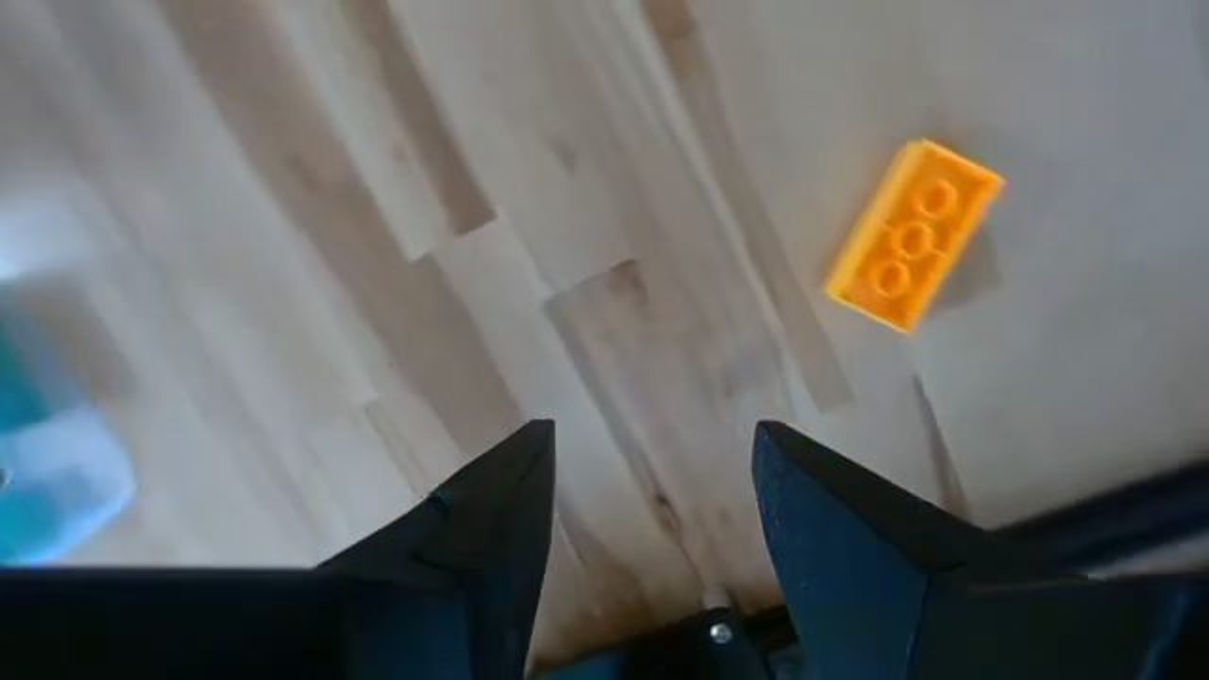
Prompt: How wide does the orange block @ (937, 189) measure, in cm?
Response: 3.6 cm.

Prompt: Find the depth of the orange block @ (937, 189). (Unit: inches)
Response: 8.7 in.

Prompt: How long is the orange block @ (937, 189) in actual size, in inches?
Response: 2.5 in.

